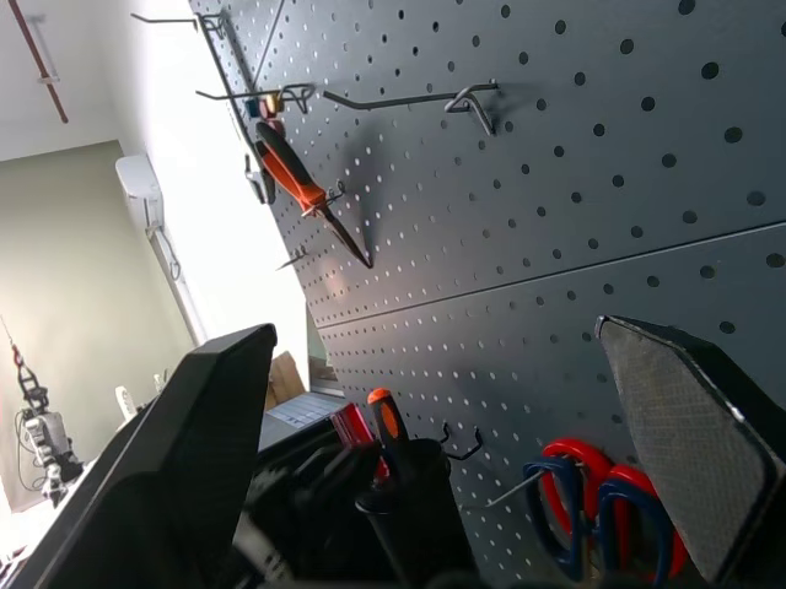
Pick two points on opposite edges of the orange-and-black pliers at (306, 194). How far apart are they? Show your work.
Real span ≈ 14.0 cm
Edge pixels: (257, 130), (353, 255)
Span in the image = sqrt((353 - 257)^2 + (255 - 130)^2) = 158 px
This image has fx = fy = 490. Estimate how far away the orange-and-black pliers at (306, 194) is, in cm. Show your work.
Depth = focal length * real span / span in the image = 490 * 14.0 / 158 = 43.4 cm
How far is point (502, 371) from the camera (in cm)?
33.4
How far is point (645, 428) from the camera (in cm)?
8.9
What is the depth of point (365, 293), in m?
0.487
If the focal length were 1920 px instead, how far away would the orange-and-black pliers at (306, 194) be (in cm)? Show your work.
Depth = focal length * real span / span in the image = 1920 * 14.0 / 158 = 170.1 cm
